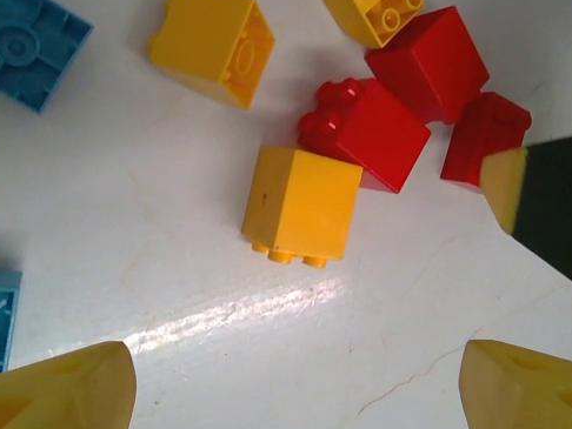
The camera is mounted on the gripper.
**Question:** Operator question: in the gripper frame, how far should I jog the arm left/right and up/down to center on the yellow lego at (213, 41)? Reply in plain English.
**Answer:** The alignment correction needed for the yellow lego at (213, 41) in the gripper's own frame is 2.7 cm to the left and 5.1 cm up.

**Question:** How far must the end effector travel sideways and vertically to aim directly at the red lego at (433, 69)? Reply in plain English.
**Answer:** It needs 5.8 cm to the right and 3.5 cm up.

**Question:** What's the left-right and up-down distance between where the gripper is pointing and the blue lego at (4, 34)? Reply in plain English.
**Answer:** Move the gripper 8.5 cm to the left and 5.6 cm up.

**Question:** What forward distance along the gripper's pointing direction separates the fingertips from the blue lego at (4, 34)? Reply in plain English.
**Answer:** 7.1 cm.

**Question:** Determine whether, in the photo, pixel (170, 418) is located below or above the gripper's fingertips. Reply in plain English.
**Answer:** In the photo, pixel (170, 418) is below the gripper's fingertips.

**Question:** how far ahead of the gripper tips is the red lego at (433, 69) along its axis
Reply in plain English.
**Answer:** Around 12.8 cm forward.

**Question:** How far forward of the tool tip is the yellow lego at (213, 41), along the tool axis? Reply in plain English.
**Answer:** 9.2 cm in the pointing direction.

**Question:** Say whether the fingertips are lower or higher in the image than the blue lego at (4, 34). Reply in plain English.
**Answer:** The fingertips are lower in the image.

